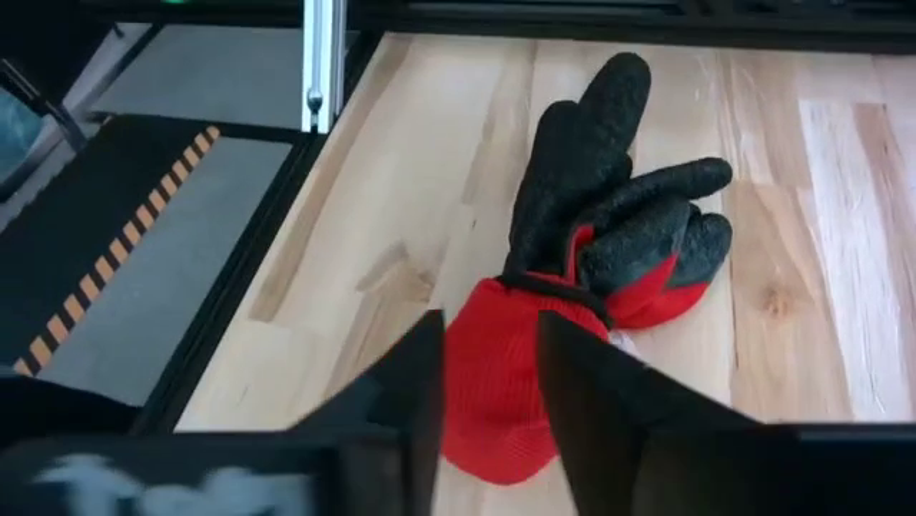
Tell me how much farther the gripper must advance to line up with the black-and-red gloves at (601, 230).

approximately 0.078 m

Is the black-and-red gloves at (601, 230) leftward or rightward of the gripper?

right

